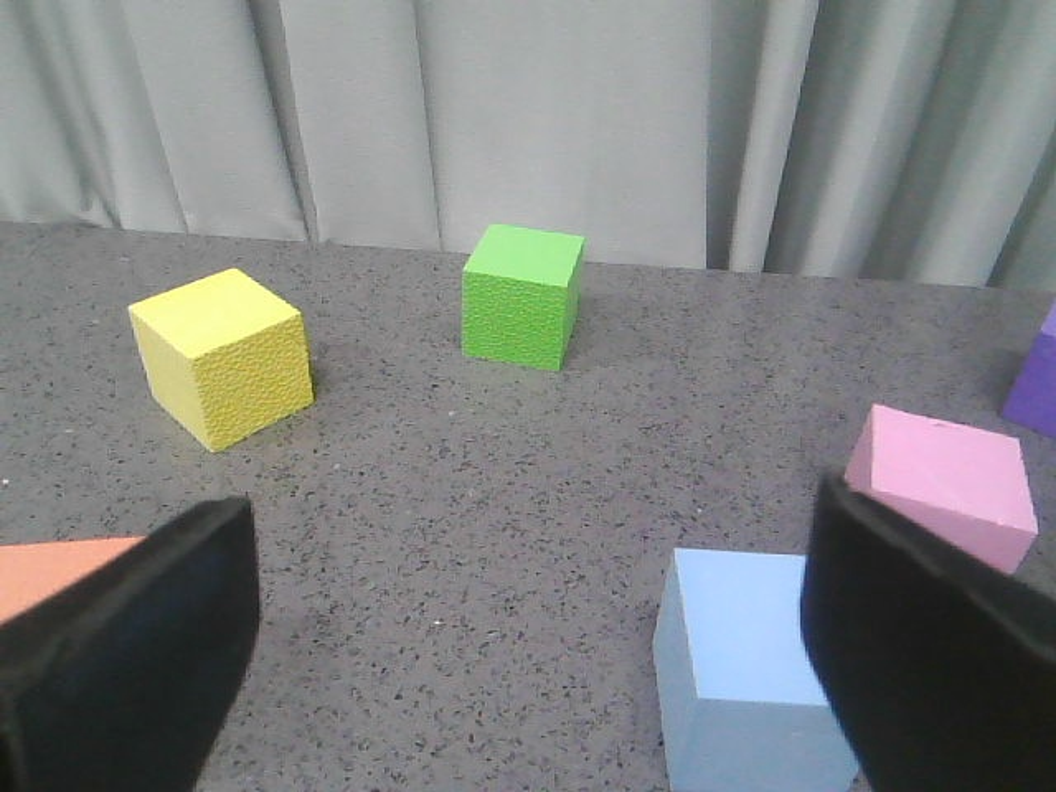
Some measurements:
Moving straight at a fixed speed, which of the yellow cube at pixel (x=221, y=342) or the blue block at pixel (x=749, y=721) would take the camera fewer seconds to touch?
the blue block
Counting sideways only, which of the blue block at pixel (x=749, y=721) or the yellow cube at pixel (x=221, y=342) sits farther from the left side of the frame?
the blue block
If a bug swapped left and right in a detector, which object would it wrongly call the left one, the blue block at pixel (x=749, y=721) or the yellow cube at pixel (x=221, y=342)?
the blue block
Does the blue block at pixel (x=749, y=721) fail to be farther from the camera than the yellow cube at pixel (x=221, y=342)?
yes
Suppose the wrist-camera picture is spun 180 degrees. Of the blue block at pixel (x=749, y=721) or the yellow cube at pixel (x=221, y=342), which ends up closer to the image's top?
the blue block
